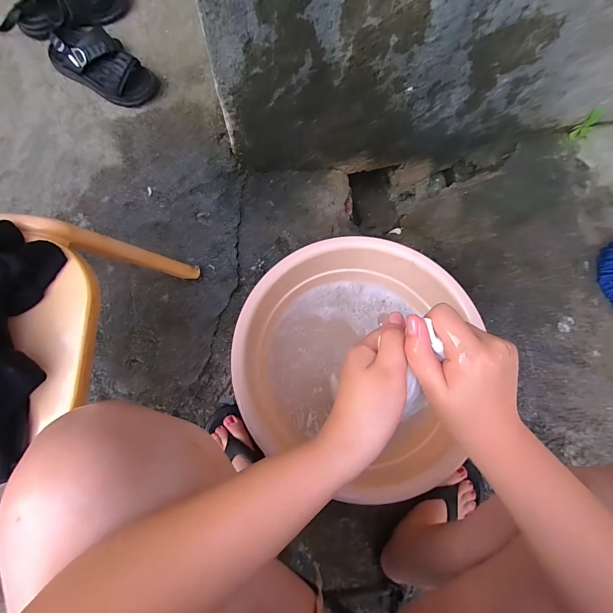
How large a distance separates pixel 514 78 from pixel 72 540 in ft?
3.055

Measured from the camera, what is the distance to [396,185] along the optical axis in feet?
2.991

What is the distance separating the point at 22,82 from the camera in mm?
678

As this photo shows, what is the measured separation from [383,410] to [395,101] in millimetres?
634

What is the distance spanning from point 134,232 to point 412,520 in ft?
2.519

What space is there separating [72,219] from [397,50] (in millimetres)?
694

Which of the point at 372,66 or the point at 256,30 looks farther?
the point at 372,66

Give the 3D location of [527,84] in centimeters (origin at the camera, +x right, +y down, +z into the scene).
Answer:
(44.1, -44.3, 66.2)

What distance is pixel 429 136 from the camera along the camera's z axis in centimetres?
74.8

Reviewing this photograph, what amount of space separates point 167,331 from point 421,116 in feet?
2.291

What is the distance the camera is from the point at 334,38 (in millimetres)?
516

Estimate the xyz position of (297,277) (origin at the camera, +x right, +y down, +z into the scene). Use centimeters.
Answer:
(-1.6, -5.4, 62.0)

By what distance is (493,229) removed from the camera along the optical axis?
0.769 m

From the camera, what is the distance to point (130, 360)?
67.9 centimetres

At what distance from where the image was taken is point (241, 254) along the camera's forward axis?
745mm

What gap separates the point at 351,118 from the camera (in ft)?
2.246

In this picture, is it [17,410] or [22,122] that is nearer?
[17,410]

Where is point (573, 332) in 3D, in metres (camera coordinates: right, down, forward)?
(0.564, 0.055, 0.699)

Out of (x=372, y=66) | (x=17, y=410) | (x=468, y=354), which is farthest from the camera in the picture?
(x=372, y=66)

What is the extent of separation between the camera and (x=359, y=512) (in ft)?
2.052

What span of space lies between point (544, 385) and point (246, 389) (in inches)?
23.28

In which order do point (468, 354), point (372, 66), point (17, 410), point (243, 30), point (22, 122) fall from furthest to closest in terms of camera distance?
point (22, 122) → point (372, 66) → point (243, 30) → point (17, 410) → point (468, 354)

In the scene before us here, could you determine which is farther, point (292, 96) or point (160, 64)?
point (160, 64)
